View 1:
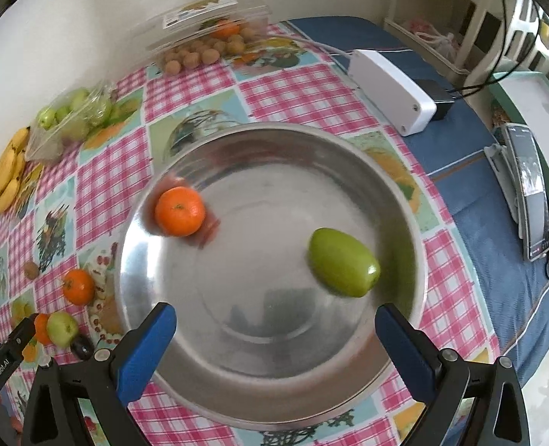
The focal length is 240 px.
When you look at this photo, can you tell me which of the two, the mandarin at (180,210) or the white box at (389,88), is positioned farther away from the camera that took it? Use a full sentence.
Of the mandarin at (180,210) and the white box at (389,88), the camera is farther from the white box.
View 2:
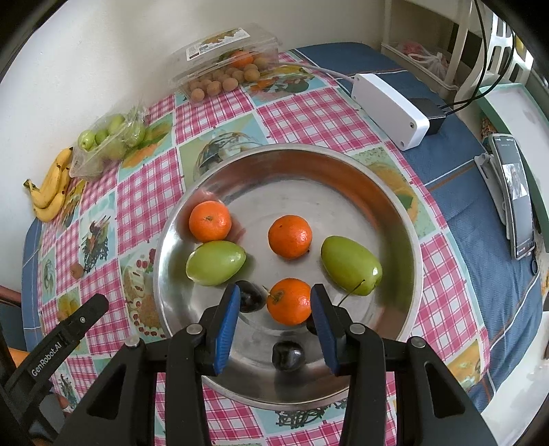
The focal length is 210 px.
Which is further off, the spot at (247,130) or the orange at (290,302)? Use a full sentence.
From the camera's viewpoint, the farther of the spot at (247,130) and the orange at (290,302) is the spot at (247,130).
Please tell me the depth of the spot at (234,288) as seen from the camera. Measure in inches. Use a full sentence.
The spot at (234,288) appears at a camera distance of 4.3 in.
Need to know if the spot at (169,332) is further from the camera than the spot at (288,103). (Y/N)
N
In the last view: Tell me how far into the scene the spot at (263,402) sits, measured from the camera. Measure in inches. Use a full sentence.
The scene depth at the spot at (263,402) is 4.9 in.
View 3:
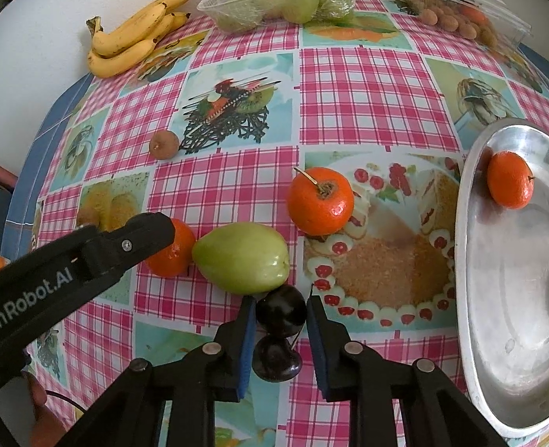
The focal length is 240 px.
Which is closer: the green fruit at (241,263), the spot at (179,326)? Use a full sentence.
Between the green fruit at (241,263) and the spot at (179,326), the one more in the foreground is the green fruit at (241,263).
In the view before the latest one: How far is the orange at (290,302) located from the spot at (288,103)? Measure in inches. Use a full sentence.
Going straight from the orange at (290,302) to the spot at (288,103) covers 9.9 in.
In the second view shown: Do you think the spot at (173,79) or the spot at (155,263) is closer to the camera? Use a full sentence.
Out of the spot at (173,79) and the spot at (155,263), closest to the camera is the spot at (155,263).
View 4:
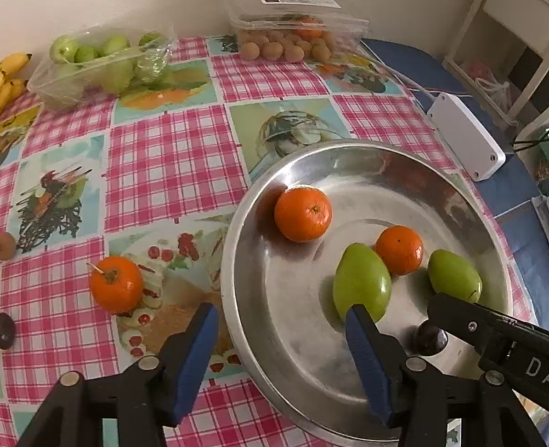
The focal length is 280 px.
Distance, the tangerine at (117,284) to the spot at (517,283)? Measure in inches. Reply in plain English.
Straight-line distance, the tangerine at (117,284) to the spot at (517,283): 14.1 in.
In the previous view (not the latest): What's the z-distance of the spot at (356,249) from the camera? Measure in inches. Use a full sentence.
The spot at (356,249) lies at roughly 5.3 in from the camera.
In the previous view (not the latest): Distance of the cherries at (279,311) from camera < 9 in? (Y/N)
Y
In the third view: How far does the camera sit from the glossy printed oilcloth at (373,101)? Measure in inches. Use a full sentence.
The glossy printed oilcloth at (373,101) has a depth from the camera of 6.3 in.
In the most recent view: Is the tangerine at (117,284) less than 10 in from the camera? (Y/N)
Y
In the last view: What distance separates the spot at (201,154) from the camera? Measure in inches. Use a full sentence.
The estimated depth of the spot at (201,154) from the camera is 9.3 in.
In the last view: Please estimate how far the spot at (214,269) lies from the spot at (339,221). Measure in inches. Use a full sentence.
The segment joining the spot at (214,269) and the spot at (339,221) has a length of 4.1 in.
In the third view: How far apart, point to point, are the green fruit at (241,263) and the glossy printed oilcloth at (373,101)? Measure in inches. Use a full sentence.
The segment joining the green fruit at (241,263) and the glossy printed oilcloth at (373,101) has a length of 6.1 in.
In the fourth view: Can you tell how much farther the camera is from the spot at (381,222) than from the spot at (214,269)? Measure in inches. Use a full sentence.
Depth-wise, the spot at (381,222) exceeds the spot at (214,269) by 1.4 in.
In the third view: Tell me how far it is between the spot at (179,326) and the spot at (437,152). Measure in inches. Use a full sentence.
Taking depth into account, the spot at (179,326) and the spot at (437,152) are 8.5 in apart.
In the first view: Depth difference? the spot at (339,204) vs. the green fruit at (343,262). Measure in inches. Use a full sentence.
The offset in depth of the spot at (339,204) relative to the green fruit at (343,262) is 1.7 in.
